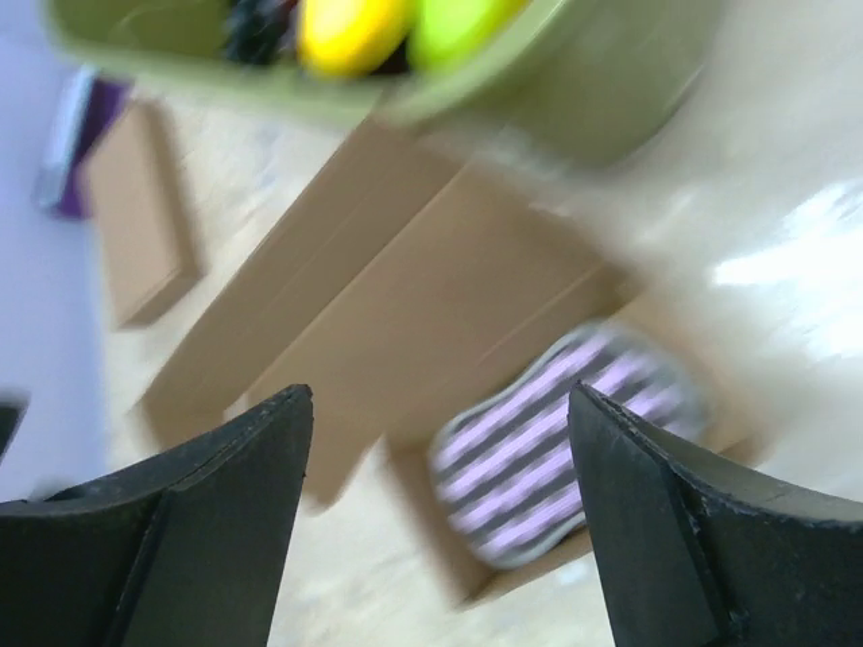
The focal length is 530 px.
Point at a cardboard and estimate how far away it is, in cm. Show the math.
Pixel: (130, 174)
Endpoints: (117, 121), (162, 313)
Size in the image = √((162 − 117)² + (313 − 121)²) = 197 px
Real size ≈ 20.2 cm
Depth = focal length × real size ÷ size in the image = 530 × 20.2 ÷ 197 = 54.3 cm
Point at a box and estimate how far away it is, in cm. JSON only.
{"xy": [409, 286], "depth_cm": 22.8}
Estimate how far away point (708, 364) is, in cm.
26.5
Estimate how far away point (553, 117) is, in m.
0.197
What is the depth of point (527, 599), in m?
0.321
